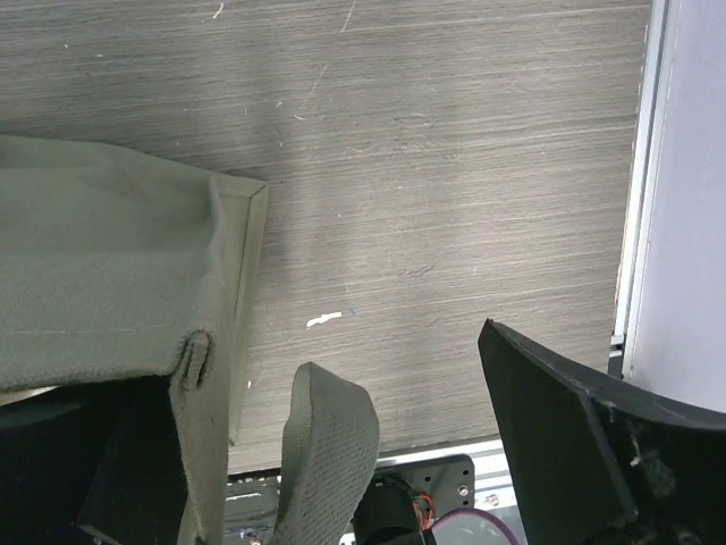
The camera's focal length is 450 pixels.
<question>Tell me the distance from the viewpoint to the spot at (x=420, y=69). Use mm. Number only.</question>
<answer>340</answer>
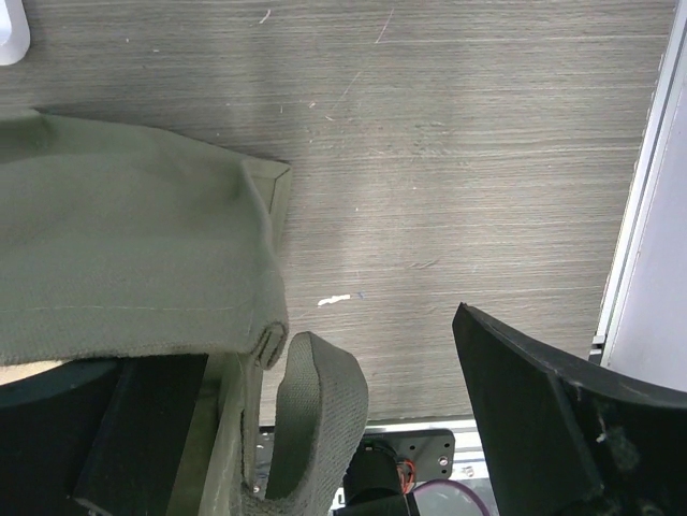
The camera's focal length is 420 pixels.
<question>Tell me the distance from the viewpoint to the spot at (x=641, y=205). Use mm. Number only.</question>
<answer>411</answer>
